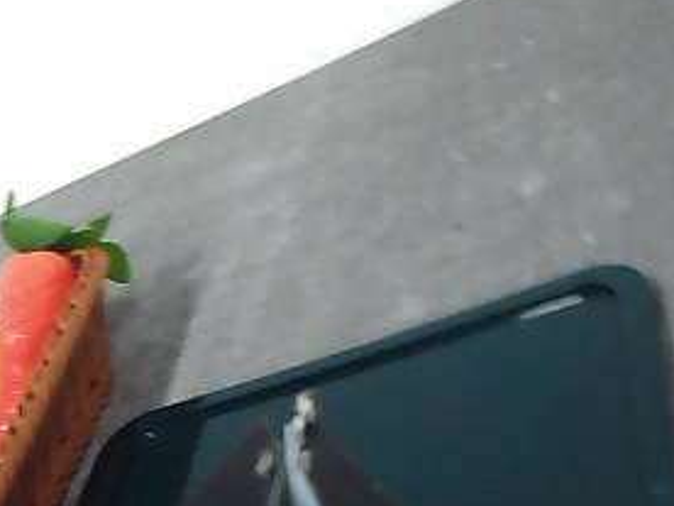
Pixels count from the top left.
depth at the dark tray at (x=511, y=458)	38.5 cm
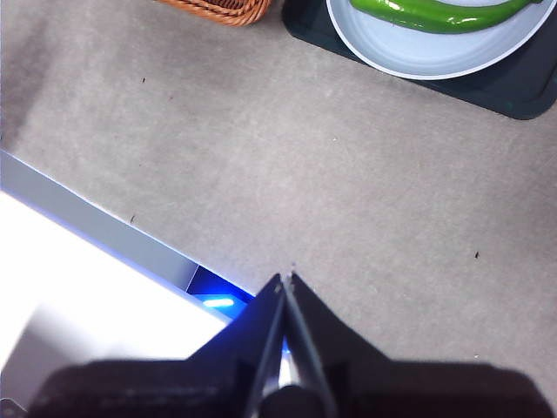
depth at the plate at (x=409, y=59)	36.3 cm
